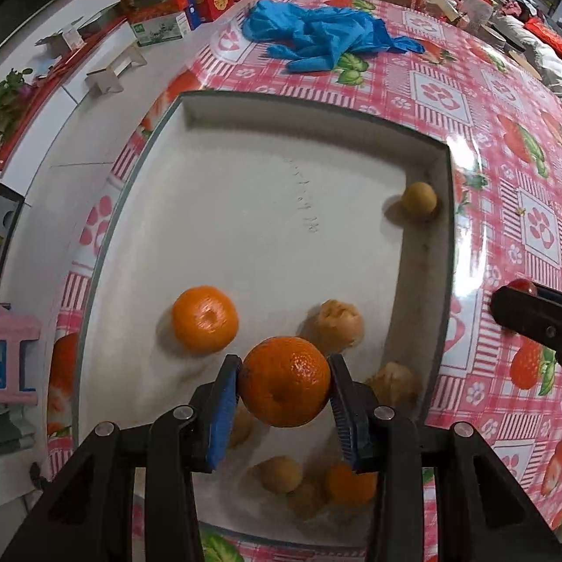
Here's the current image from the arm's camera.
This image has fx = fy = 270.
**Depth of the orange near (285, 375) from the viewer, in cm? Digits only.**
9.9

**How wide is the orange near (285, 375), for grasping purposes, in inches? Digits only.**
1.5

